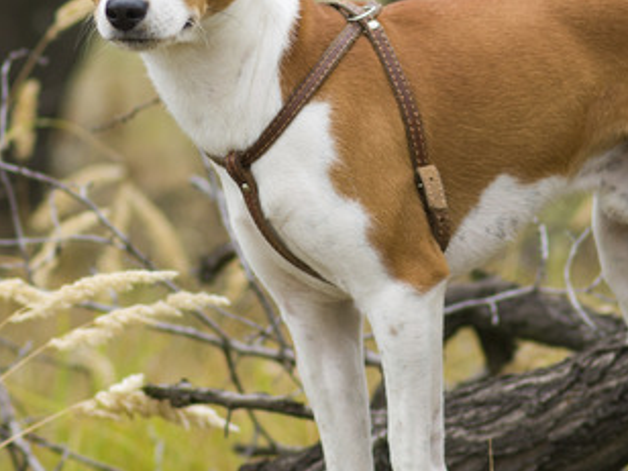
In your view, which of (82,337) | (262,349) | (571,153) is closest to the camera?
(82,337)

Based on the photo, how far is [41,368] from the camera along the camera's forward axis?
6910 millimetres

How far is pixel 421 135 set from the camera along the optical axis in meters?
3.31

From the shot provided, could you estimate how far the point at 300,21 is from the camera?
3.33m

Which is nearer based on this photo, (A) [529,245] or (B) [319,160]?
(B) [319,160]

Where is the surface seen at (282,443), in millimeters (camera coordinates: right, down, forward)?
(-106, 690, 5426)

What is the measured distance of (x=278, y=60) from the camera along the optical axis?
10.7ft

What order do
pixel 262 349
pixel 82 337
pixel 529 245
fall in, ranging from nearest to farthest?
pixel 82 337, pixel 262 349, pixel 529 245

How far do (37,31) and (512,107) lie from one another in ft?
23.4

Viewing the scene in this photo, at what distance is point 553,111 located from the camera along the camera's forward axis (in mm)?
3412

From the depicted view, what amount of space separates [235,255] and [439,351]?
5.17ft

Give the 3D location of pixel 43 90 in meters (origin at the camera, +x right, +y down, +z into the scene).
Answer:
(-1.59, -0.85, 9.46)

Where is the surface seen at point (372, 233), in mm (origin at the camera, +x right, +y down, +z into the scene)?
(114, -4, 3223)

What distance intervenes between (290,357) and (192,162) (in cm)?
949

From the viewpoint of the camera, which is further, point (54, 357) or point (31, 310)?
point (54, 357)

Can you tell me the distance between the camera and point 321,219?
3214mm

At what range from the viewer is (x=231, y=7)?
10.6 ft

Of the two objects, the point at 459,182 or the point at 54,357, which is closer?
the point at 459,182

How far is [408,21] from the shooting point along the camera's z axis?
3449 millimetres

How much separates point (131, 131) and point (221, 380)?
9.12m

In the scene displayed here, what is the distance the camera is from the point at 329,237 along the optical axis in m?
3.22

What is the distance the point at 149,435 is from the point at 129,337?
49.4 inches

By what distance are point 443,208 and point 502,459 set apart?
91 centimetres
